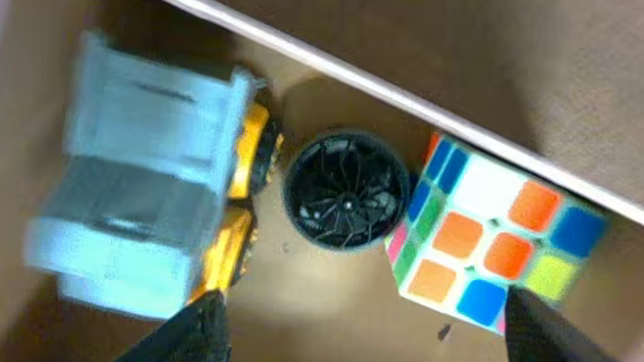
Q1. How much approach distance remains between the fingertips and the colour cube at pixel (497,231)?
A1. About 5.3 cm.

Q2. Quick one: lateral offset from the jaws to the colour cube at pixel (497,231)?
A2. 4.9 cm to the right, roughly.

